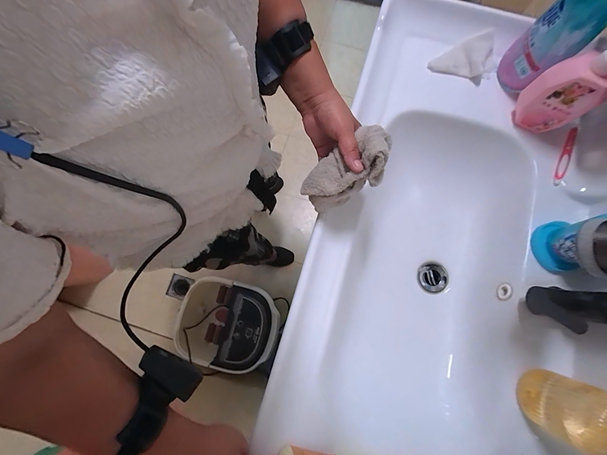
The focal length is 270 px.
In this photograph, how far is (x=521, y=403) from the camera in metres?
0.409

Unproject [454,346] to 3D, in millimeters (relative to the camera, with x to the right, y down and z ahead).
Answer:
(279, 222, 504)

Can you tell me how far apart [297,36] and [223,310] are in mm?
1080

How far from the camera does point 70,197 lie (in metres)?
0.160

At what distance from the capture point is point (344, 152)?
0.354 metres

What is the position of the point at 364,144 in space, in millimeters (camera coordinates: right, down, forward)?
(77, -106, 348)

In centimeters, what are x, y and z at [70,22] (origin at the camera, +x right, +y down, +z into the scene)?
(-11.0, -9.7, 12.9)

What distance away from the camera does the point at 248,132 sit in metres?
0.307

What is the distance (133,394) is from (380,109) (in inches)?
22.25

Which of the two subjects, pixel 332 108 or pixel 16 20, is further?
pixel 332 108

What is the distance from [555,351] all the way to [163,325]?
1.276m

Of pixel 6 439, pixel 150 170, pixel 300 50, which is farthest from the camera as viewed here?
pixel 6 439

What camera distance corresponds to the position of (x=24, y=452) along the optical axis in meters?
0.468

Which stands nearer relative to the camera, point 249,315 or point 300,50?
point 300,50

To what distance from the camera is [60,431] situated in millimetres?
250

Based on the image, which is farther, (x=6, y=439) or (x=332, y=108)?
(x=6, y=439)

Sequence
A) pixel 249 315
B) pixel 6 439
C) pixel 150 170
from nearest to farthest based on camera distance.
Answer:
pixel 150 170 → pixel 6 439 → pixel 249 315

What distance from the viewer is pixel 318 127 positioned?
1.238ft

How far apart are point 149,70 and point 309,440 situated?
0.479m

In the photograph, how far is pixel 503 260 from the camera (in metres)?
0.495

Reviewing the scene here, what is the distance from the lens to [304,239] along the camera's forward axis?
1286 millimetres

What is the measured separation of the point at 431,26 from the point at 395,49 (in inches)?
3.67

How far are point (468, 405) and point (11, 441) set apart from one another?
0.787 m
